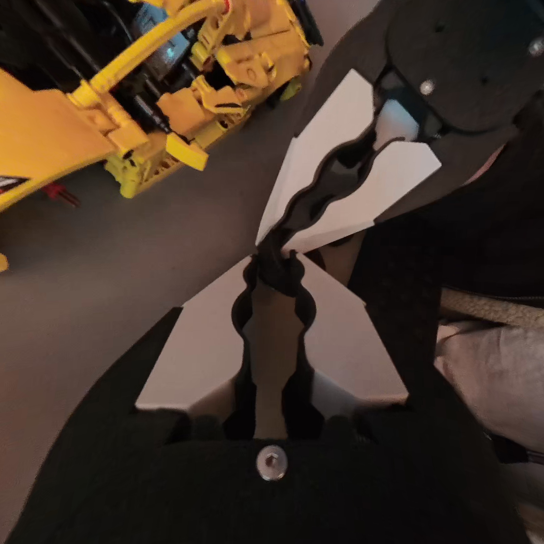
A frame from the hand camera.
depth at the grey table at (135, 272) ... 0.13 metres
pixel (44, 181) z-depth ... 0.08 metres
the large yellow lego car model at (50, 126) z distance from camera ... 0.08 metres
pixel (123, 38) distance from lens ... 0.12 metres
